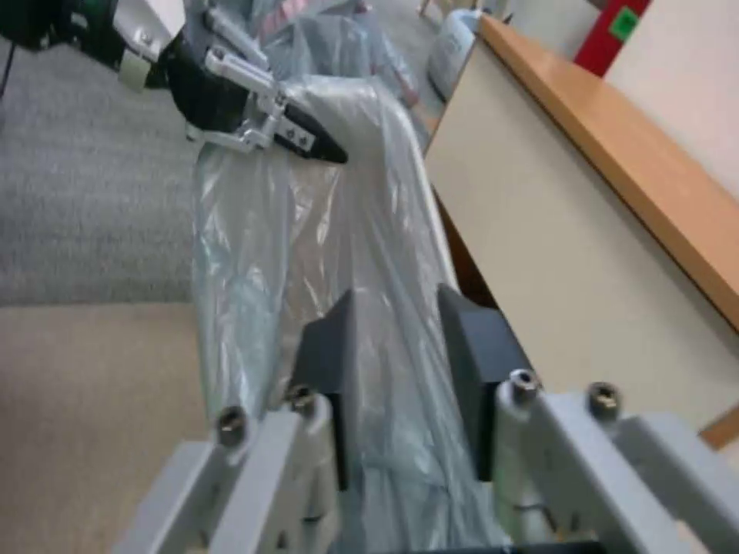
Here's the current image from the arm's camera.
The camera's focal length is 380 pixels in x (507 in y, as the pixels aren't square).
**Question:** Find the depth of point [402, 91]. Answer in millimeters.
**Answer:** Approximately 1175 mm.

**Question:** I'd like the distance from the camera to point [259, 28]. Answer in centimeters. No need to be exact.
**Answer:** Approximately 91 cm.

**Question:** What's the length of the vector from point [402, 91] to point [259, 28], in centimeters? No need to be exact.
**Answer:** Approximately 46 cm.

